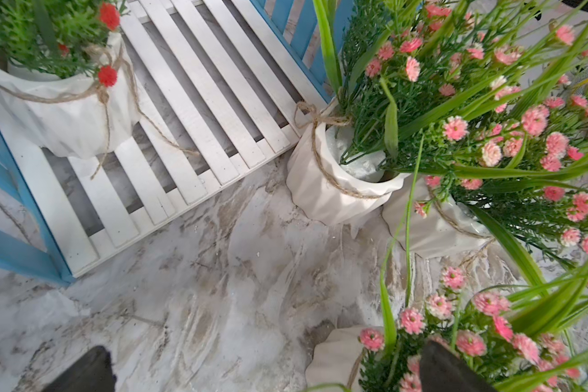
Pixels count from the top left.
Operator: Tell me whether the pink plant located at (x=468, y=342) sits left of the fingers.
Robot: no
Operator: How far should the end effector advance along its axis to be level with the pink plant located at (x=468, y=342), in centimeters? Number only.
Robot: 2.4
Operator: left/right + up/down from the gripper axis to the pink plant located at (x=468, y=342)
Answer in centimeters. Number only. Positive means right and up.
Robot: [8.5, -2.5]
